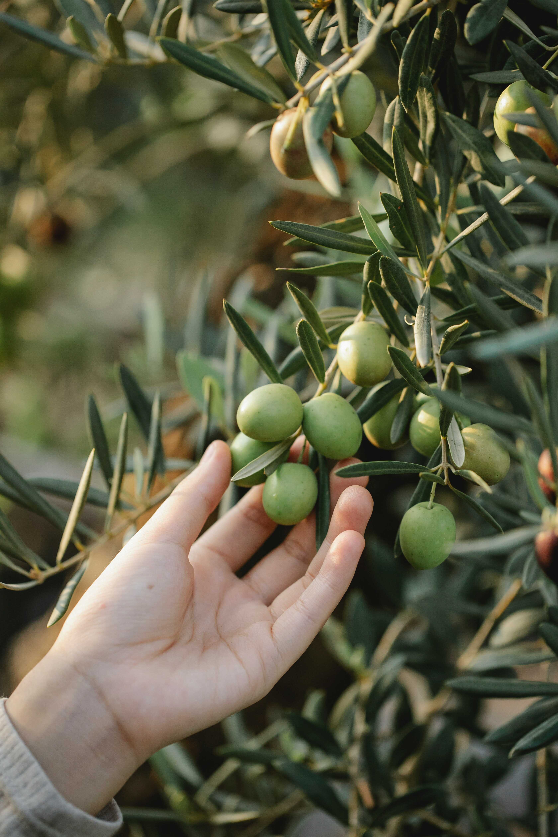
Q1. Width of the ripening brown olive at (295, 149) please. In inches, please. No need to be exact. Number only.
A1. 1

Q2. Can you tell how far the ripening brown olive at (295, 149) is from the camera? In inches, please. No need to be exact. Number only.
A2. 9

